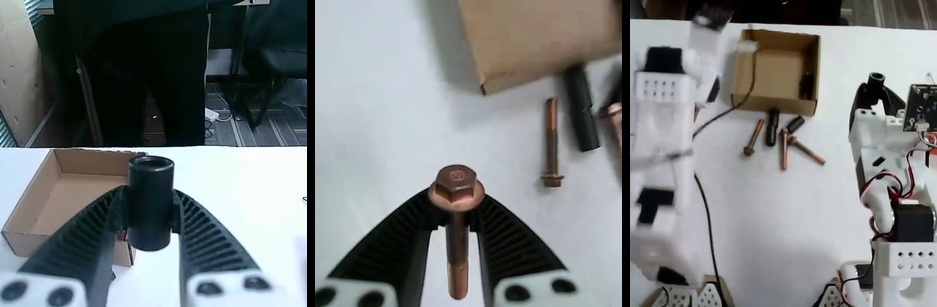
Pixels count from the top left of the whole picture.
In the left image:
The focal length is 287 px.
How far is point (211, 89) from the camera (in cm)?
191.8
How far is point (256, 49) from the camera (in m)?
1.538
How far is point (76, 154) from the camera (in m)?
0.437
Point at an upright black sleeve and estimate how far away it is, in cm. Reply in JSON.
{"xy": [151, 182], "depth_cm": 11.7}
